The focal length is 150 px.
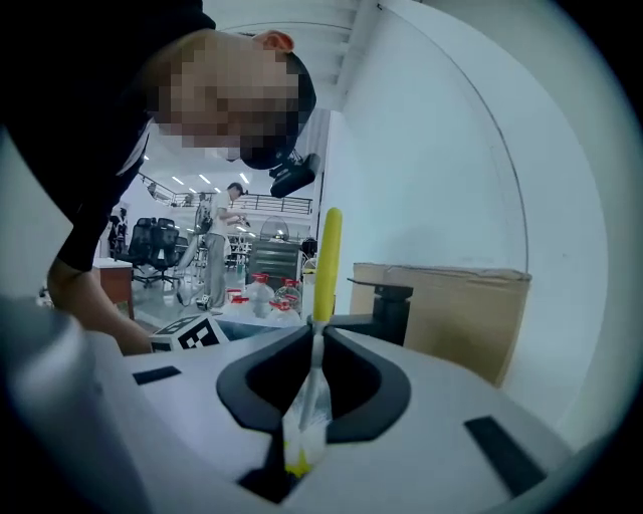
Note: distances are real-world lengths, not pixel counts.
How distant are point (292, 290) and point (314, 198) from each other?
17.881ft

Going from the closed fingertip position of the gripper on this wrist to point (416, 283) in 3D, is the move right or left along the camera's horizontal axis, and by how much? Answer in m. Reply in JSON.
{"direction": "right", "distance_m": 0.196}

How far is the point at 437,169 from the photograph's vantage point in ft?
0.848

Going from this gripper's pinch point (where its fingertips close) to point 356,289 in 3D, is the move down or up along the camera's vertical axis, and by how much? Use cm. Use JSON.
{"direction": "down", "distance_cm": 9.3}

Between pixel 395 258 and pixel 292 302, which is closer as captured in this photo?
pixel 395 258

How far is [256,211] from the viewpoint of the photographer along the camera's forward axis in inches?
246.85

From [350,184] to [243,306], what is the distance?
1077 millimetres

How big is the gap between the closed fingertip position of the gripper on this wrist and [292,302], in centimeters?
92.3

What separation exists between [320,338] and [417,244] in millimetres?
332

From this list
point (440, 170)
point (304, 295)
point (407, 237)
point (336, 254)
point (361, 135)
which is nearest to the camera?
point (336, 254)

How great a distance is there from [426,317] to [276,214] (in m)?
6.805

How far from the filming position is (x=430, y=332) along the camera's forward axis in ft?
0.686

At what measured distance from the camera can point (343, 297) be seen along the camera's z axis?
88.2 centimetres

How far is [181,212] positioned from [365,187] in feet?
26.527

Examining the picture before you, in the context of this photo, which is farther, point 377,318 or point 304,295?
point 304,295

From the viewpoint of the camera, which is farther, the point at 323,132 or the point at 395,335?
the point at 323,132

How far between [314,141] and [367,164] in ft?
15.811

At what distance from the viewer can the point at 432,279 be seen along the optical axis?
0.753 feet

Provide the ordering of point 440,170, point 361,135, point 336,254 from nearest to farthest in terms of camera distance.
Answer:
point 336,254 < point 440,170 < point 361,135

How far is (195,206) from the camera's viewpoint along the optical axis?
5540 mm

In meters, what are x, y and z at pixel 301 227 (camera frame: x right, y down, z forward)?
(-0.810, -1.202, 6.481)

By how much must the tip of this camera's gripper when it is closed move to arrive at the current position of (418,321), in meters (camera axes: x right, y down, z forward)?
(0.190, 0.072, 0.137)

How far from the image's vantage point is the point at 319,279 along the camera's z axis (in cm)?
10.9

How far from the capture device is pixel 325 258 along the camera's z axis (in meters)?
0.110

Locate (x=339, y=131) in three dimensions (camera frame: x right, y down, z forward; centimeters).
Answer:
(21.8, -146.6, 149.6)

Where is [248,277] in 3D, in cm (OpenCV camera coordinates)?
(-68.3, 21.4, 135.9)

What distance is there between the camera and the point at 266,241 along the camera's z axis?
140.8 centimetres
